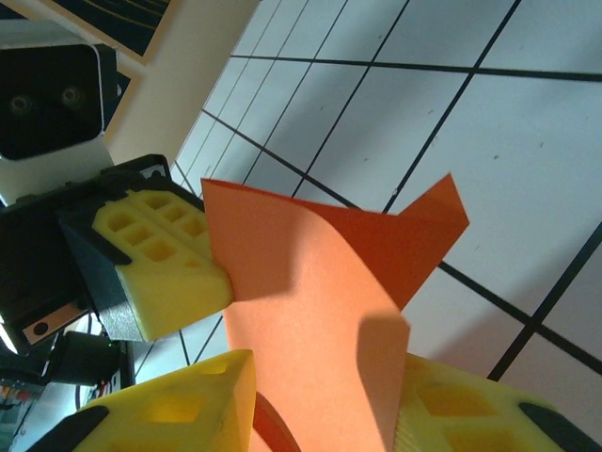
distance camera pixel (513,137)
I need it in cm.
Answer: 17.3 centimeters
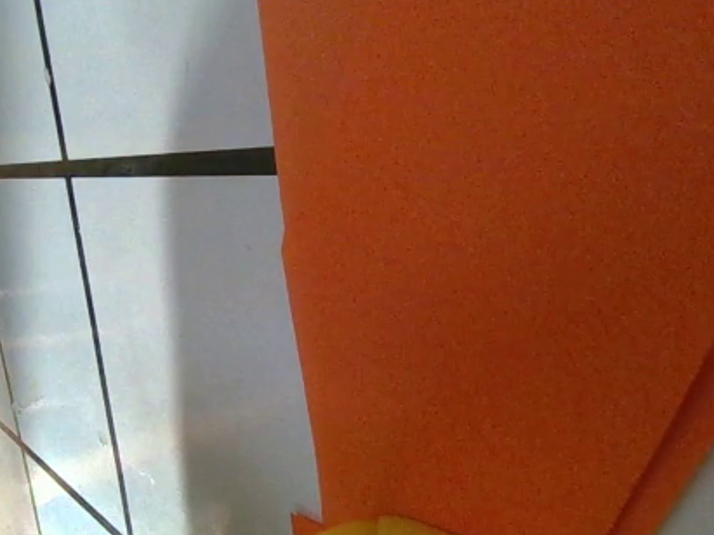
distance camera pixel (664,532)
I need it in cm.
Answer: 6.2 centimeters
